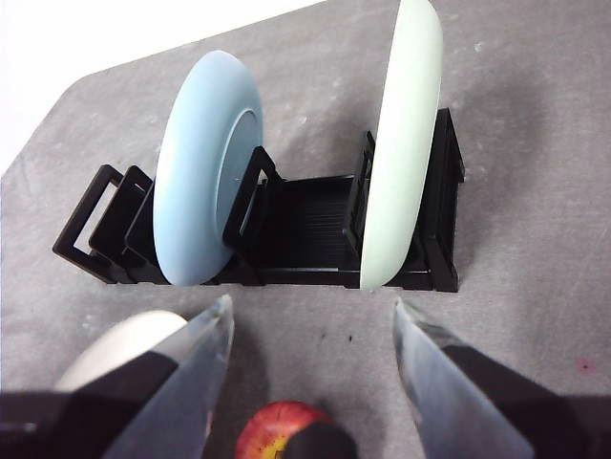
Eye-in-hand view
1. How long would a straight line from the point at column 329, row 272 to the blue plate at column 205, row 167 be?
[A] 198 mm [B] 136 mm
[B] 136 mm
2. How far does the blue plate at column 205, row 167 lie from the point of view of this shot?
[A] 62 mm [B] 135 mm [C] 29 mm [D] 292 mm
[D] 292 mm
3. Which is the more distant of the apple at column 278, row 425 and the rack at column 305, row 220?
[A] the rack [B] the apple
[A] the rack
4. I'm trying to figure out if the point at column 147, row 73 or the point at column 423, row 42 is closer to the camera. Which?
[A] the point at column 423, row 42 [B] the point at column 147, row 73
[A] the point at column 423, row 42
